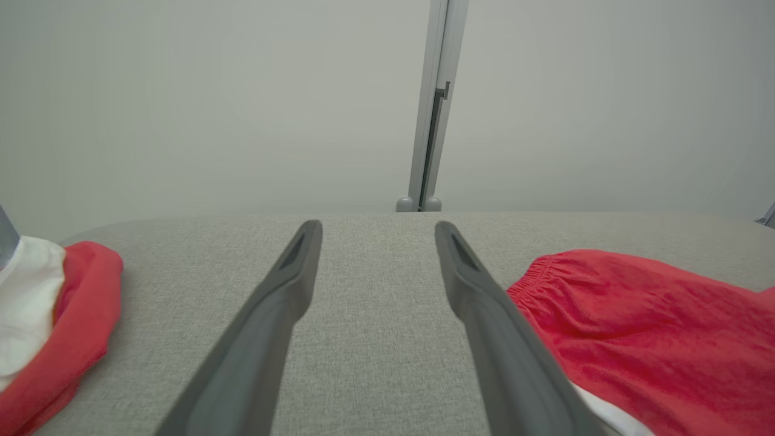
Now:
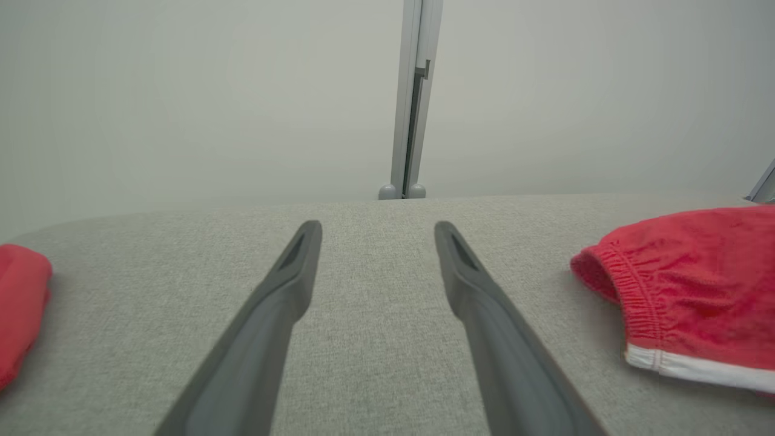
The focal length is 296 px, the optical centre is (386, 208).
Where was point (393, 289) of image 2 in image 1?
[418, 293]
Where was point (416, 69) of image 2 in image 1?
[436, 90]
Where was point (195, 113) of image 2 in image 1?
[231, 126]
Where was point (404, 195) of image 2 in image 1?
[421, 207]
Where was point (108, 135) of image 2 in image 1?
[151, 143]
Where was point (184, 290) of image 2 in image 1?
[238, 286]
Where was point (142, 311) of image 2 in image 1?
[204, 303]
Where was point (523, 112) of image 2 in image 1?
[537, 131]
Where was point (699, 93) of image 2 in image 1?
[711, 116]
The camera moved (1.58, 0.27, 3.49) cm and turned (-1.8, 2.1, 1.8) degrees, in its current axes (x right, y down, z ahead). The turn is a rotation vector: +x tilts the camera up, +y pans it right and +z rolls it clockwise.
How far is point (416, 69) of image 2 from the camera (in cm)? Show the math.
Match in image 1: (436, 90)
Lens distortion: small
With the camera's turn undone = (436, 90) rotated by (1.8, -2.1, -1.8) degrees = (422, 78)
Parallax in y = 78 - 69 = 9 px, too small to triangulate
Estimated depth ~ 56.5 cm
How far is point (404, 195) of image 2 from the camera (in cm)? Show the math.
Match in image 1: (421, 207)
Lens distortion: small
With the camera's turn undone = (421, 207) rotated by (1.8, -2.1, -1.8) degrees = (410, 197)
Parallax in x = 410 - 404 = 6 px, too small to triangulate
Estimated depth ~ 71.0 cm
